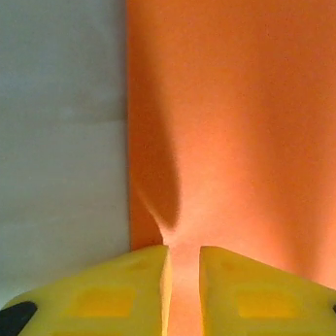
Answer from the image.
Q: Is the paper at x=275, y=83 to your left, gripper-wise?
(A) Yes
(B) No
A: B
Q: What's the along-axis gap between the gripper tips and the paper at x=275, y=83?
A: 0.7 inches
